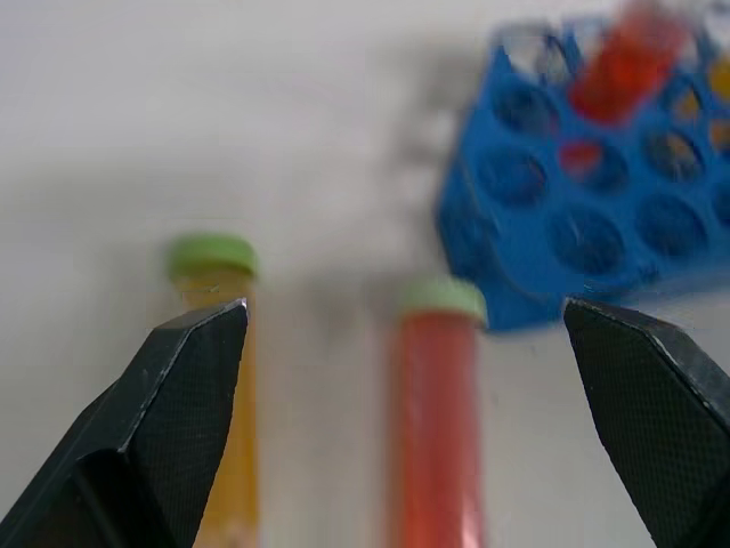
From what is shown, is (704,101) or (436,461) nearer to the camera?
(436,461)

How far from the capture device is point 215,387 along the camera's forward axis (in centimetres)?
8.1

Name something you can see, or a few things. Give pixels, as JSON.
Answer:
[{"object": "yellow test tube", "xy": [236, 468]}]

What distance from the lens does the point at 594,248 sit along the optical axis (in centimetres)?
17.0

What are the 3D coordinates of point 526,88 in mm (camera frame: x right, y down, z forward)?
(71, -83, 198)

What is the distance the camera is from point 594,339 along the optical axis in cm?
8.7

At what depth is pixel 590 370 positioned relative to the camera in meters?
0.089

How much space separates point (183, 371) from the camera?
0.227 ft

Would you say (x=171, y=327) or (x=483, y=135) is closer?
(x=171, y=327)

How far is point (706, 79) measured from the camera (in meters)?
0.211

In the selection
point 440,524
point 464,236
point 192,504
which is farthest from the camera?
point 464,236

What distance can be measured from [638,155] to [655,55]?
0.134ft

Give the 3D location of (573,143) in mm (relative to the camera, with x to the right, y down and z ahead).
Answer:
(87, -55, 187)

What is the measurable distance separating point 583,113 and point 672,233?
62 millimetres

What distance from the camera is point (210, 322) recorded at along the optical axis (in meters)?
0.081

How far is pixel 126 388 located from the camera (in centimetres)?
6.4

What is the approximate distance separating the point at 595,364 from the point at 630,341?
0.013 m

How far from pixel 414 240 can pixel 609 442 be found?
0.440ft
